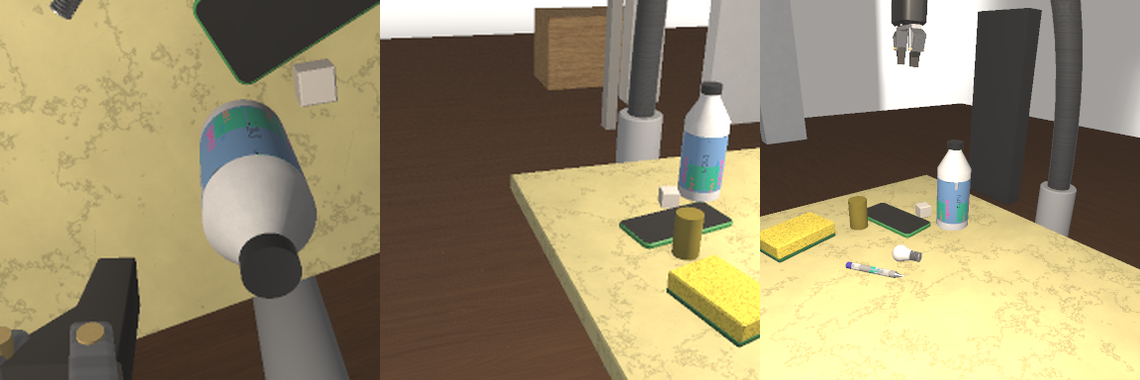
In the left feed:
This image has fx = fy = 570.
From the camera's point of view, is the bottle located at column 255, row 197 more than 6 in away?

yes

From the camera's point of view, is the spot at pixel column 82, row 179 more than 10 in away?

yes

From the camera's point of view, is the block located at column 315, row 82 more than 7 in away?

yes

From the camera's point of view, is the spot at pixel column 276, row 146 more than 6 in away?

yes

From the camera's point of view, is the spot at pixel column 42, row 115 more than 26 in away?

no

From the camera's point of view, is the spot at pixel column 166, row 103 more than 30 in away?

no

